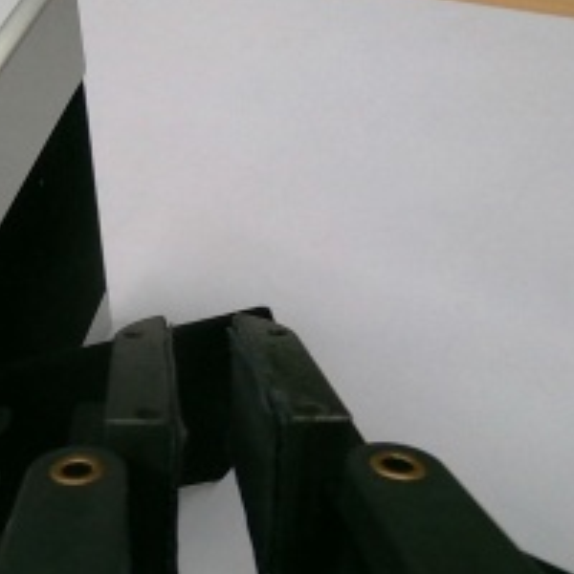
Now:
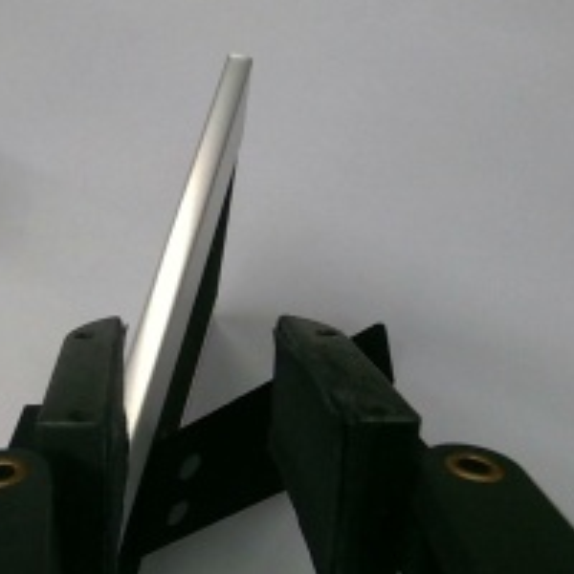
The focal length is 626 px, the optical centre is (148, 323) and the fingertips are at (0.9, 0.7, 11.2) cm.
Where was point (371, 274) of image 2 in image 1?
[277, 276]
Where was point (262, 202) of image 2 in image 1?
[173, 209]
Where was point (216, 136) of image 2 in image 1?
[7, 45]
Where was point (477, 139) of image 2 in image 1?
[389, 150]
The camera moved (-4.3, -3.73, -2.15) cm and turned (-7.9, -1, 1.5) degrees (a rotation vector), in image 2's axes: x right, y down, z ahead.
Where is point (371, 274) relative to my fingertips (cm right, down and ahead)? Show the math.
Match in image 1: (277, 276)
Lens distortion: small
With the camera's turn undone = (277, 276) rotated by (7.9, 1, -1.5) degrees = (289, 184)
Parallax in y = 184 - 274 = -90 px
Pixels from centre = 184 - 323 = -139 px
Depth = (focal length * move down - pixels from centre * move ahead) / parallax = (626 * (-3.73) - (-139) * (-2.15)) / (-90) = (-2334.98 - 298.85) / (-90) = -2633.83 / (-90) = 29.3 cm
Right of the camera = (x - centre x) * depth / focal length = (371 - 148) * 29.3 / 626 = 10.4 cm
Down from the camera = (y - centre y) * depth / focal length = (274 - 323) * 29.3 / 626 = -2.3 cm
From the fingertips = (right, down, depth) - fingertips = (10.4, -2.3, 29.3) - (0.9, 0.7, 11.2) = (9.5, -3.0, 18.1) cm
Would closing now pinch that exact spot? no
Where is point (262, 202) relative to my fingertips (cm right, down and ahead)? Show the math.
Match in image 1: (173, 209)
Lens distortion: small
With the camera's turn undone = (173, 209) rotated by (7.9, 1, -1.5) degrees = (181, 116)
Parallax in y = 116 - 202 = -86 px
Pixels from centre = 116 - 323 = -207 px
Depth = (focal length * move down - pixels from centre * move ahead) / parallax = (626 * (-3.73) - (-207) * (-2.15)) / (-86) = (-2334.98 - 445.05) / (-86) = -2780.03 / (-86) = 32.3 cm
Right of the camera = (x - centre x) * depth / focal length = (262 - 148) * 32.3 / 626 = 5.9 cm
Down from the camera = (y - centre y) * depth / focal length = (202 - 323) * 32.3 / 626 = -6.2 cm
From the fingertips = (right, down, depth) - fingertips = (5.9, -6.2, 32.3) - (0.9, 0.7, 11.2) = (5.0, -6.9, 21.1) cm
Would closing now pinch that exact spot? no
